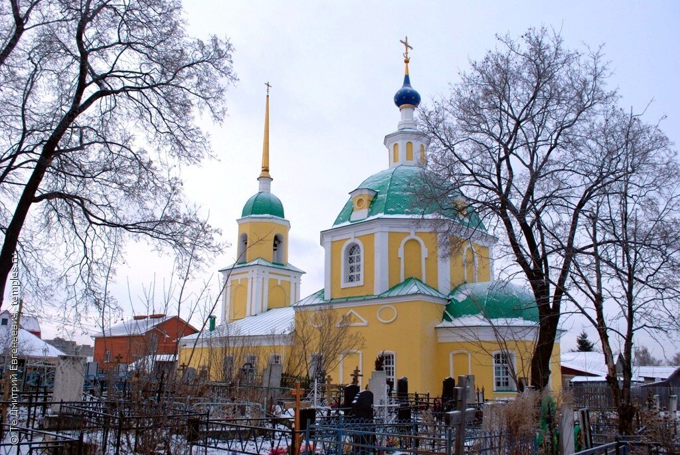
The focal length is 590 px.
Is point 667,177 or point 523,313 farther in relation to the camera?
point 523,313

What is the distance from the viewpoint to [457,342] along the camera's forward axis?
24.5 m

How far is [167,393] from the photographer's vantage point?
377 inches

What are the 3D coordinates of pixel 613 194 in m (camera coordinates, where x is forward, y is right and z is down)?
(14.08, 6.52, -0.79)

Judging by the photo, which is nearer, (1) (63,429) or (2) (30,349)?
(1) (63,429)

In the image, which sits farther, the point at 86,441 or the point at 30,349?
the point at 30,349

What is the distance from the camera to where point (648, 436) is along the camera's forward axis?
36.6 feet

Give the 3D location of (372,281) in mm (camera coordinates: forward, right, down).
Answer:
(26703, 1487, 2464)

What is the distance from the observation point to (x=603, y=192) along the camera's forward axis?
1424 cm

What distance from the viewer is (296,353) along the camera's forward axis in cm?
2780

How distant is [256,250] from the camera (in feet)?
128

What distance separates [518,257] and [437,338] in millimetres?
10868

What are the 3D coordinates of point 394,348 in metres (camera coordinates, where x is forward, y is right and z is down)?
(24.78, 2.27, 5.08)

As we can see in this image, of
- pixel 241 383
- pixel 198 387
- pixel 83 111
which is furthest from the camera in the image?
pixel 241 383

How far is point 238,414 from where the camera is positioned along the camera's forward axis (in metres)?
16.1

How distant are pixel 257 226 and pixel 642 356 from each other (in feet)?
77.3

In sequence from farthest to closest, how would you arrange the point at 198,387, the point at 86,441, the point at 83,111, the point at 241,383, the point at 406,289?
the point at 406,289 > the point at 241,383 > the point at 198,387 > the point at 83,111 > the point at 86,441

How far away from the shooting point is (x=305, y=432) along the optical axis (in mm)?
9414

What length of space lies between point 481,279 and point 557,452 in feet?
65.0

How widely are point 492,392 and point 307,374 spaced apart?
7.24 m

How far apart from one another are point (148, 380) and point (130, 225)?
4486mm

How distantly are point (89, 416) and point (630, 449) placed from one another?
351 inches

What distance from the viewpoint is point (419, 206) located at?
17219mm
